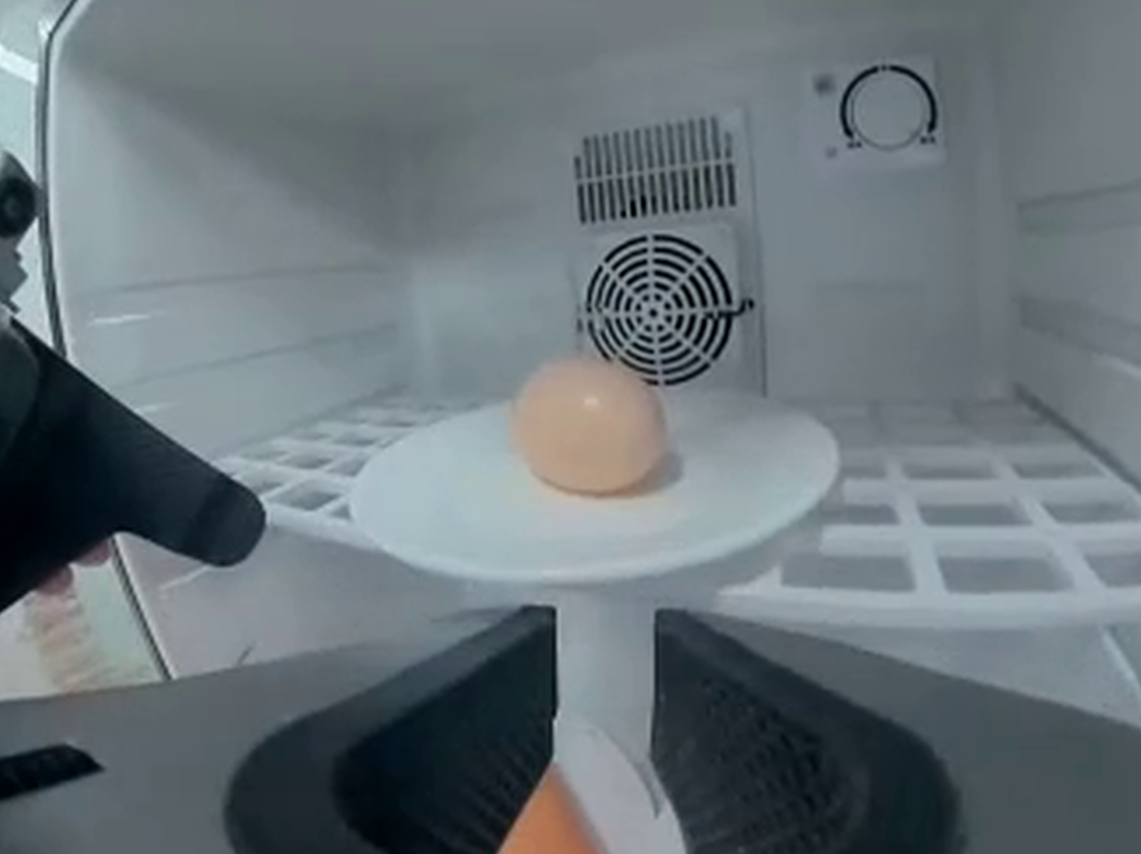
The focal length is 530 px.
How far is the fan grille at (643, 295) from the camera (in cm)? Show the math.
Real size ~ 8.2 cm
Endpoints: (595, 266), (726, 346)
Size in pixels = sqrt((726 - 595)**2 + (346 - 266)**2) = 153 px
Distance = focal length * real size / size in pixels = 530 * 8.2 / 153 = 28.4 cm
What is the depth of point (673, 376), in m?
0.276
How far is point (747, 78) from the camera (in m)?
0.242
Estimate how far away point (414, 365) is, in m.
0.348
